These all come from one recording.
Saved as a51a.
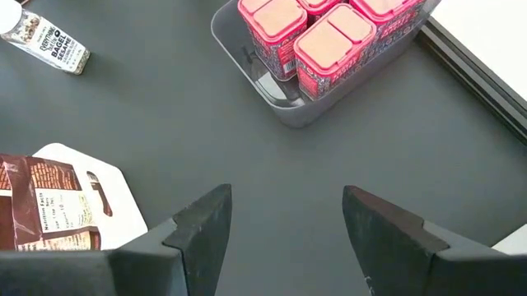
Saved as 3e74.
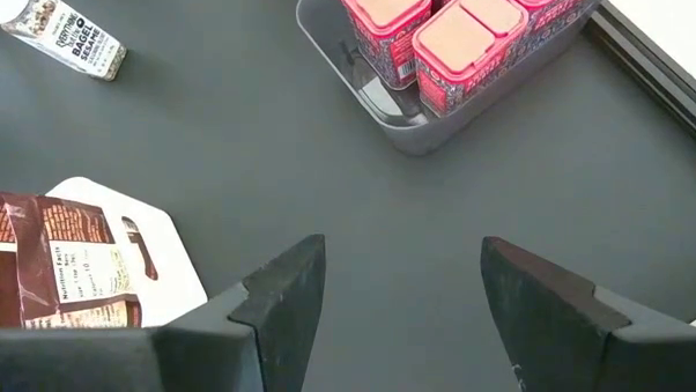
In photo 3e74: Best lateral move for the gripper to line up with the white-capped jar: left.
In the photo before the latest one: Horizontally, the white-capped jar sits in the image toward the left.
